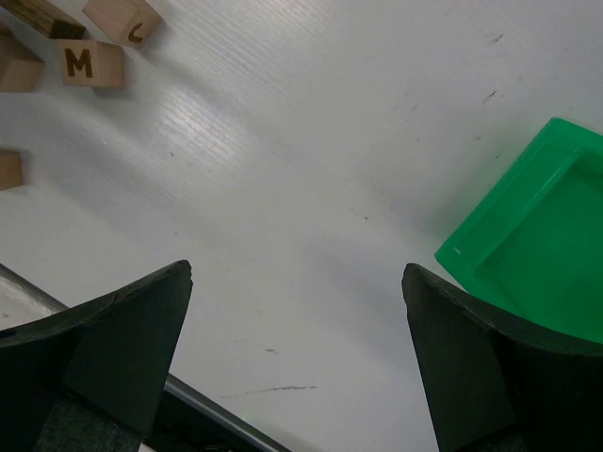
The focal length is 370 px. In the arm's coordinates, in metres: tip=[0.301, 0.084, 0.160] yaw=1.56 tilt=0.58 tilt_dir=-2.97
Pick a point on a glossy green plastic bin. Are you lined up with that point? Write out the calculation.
Glossy green plastic bin: at (526, 251)
Where the gripper would land: (326, 189)
Gap right in the picture ≈ 0.157 m
Gap up in the picture ≈ -0.044 m
Picture right, in the arm's axes = (cos(yaw), sin(yaw)) = (cos(1.56), sin(1.56)) = (0.011, 1.000)
Picture up, in the arm's axes = (-sin(yaw), cos(yaw)) = (-1.000, 0.011)
Move = gap right × picture right + gap up × picture up = 0.157 × (0.011, 1.000) + (-0.044) × (-1.000, 0.011) = (0.046, 0.157) m
Goal = tip + move = (0.301, 0.084) + (0.046, 0.157) = (0.347, 0.241) m
Distance to move = √(0.046² + 0.157²) = 0.164 m
Lined up (within 0.02 m)? 0.164 ≥ 0.02, so no
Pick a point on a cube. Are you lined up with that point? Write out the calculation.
Cube: at (90, 63)
Where the gripper would land: (326, 189)
Gap right in the picture ≈ -0.161 m
Gap up in the picture ≈ 0.091 m
Picture right, in the arm's axes = (cos(yaw), sin(yaw)) = (cos(1.56), sin(1.56)) = (0.011, 1.000)
Picture up, in the arm's axes = (-sin(yaw), cos(yaw)) = (-1.000, 0.011)
Move = gap right × picture right + gap up × picture up = -0.161 × (0.011, 1.000) + 0.091 × (-1.000, 0.011) = (-0.093, -0.160) m
Goal = tip + move = (0.301, 0.084) + (-0.093, -0.160) = (0.208, -0.076) m
Distance to move = √((-0.093)² + (-0.160)²) = 0.185 m
Lined up (within 0.02 m)? 0.185 ≥ 0.02, so no
